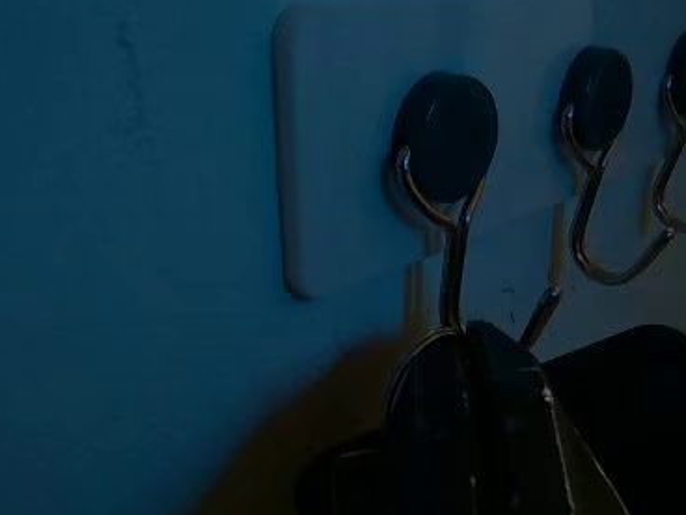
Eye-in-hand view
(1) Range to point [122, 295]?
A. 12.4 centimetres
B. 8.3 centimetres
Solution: B
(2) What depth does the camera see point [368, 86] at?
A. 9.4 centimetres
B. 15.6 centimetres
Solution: A
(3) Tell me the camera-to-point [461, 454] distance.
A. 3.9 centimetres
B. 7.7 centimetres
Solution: B
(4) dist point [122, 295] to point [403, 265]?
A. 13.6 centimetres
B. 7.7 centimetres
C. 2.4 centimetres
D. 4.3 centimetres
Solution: D
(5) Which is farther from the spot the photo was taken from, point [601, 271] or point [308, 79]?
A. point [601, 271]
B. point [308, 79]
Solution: A
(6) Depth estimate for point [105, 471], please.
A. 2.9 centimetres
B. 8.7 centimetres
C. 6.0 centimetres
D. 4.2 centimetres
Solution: B
